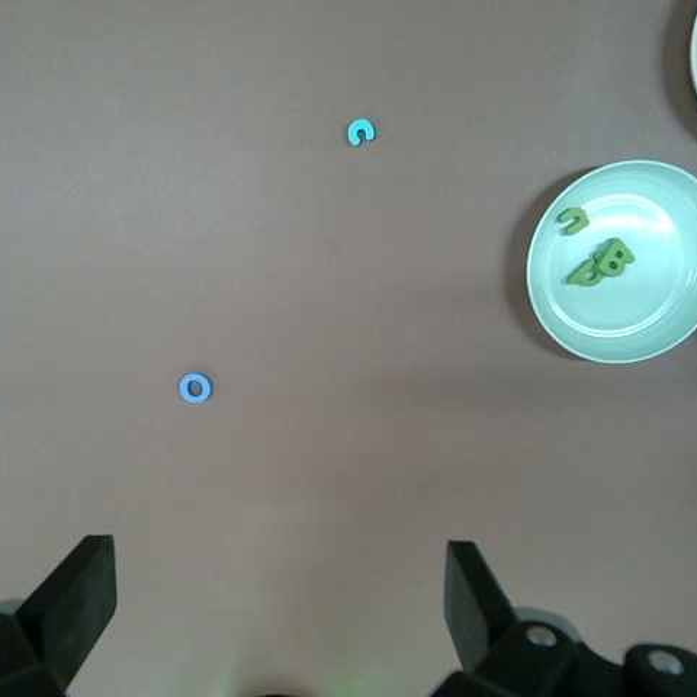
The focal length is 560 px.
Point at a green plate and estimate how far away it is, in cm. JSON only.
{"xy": [629, 246], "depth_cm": 56.6}
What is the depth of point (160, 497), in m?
0.641
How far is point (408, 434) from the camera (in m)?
0.620
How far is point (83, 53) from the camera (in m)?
0.540
